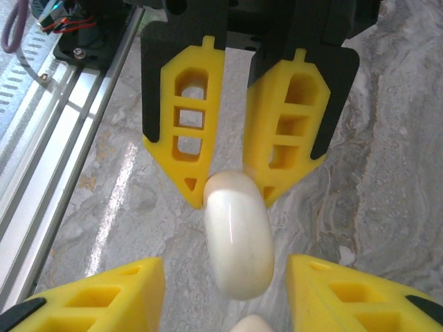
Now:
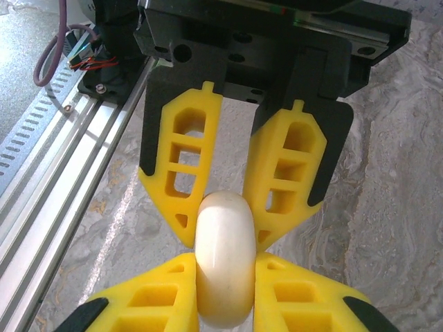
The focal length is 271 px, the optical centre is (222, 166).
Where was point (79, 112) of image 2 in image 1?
[58, 81]
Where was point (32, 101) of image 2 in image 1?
[3, 71]
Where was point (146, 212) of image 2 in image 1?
[140, 186]
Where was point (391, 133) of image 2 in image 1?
[400, 87]
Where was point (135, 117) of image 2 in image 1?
[120, 84]
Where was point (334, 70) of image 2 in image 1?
moved
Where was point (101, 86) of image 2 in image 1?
[79, 50]
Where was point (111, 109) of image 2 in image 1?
[94, 76]
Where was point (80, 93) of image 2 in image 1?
[57, 60]
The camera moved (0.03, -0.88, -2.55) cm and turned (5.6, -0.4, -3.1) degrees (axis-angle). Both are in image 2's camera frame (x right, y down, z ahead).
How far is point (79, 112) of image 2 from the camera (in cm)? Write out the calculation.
Same point in image 1: (58, 81)
Lens distortion: small
With the camera's turn undone = (58, 81) rotated by (-5.6, 0.4, 3.1) degrees = (69, 101)
Shift in y = 101 − 112 = -11 px
Pixels from centre = 101 − 166 = -65 px
Depth = (focal length × move down − pixels from centre × move ahead) ÷ shift = (271 × (-0.88) − (-65) × (-2.55)) ÷ (-11) = (-238.48 − 165.75) ÷ (-11) = -404.23 ÷ (-11) = 36.7 cm
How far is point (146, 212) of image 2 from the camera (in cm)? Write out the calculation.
Same point in image 1: (140, 186)
Lens distortion: small
With the camera's turn undone = (140, 186) rotated by (-5.6, 0.4, 3.1) degrees = (139, 208)
Shift in x = 139 − 146 = -7 px, too small to triangulate
Estimated depth ≈ 31.2 cm
